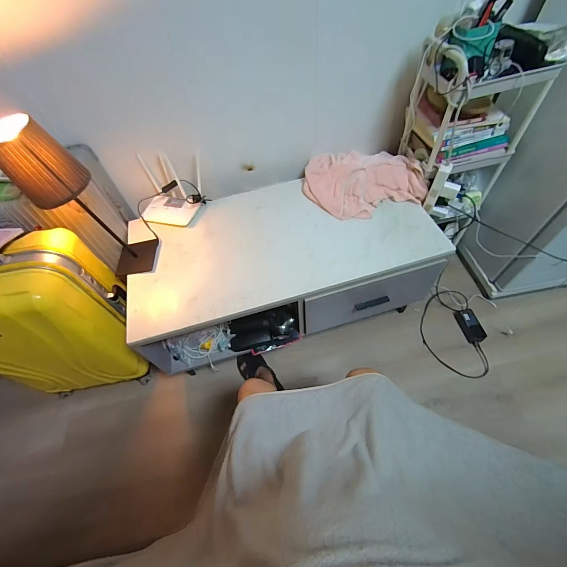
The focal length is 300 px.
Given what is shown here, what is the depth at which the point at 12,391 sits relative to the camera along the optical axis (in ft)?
4.172

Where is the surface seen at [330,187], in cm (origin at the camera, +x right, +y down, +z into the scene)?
(16.9, -34.6, 106.8)

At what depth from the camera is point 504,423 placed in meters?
1.153

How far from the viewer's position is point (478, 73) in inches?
30.45

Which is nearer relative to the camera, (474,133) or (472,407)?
(474,133)

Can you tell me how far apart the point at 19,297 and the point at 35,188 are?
256mm

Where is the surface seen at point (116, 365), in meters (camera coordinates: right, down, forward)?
(-0.545, 0.270, 0.971)

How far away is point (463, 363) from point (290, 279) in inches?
35.78

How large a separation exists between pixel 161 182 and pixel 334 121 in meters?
0.650

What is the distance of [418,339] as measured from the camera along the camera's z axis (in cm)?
127.6

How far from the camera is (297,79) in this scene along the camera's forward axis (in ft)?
3.106

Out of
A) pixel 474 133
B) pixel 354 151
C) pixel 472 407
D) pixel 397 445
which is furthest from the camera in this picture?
pixel 472 407

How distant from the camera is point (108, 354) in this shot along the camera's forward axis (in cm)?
91.7

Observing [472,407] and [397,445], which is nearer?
[397,445]

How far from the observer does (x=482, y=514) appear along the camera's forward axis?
43.8 cm

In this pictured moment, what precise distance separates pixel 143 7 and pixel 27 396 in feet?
5.007

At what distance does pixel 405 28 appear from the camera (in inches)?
32.93

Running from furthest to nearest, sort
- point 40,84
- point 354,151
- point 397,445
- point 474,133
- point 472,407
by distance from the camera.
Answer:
1. point 472,407
2. point 354,151
3. point 474,133
4. point 40,84
5. point 397,445

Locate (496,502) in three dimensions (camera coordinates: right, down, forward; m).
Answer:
(0.338, 0.346, 0.470)

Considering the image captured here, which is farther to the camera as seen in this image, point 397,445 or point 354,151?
point 354,151

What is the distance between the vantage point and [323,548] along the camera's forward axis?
0.911ft

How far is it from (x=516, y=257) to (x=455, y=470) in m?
0.982

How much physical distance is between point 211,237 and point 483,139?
3.058ft
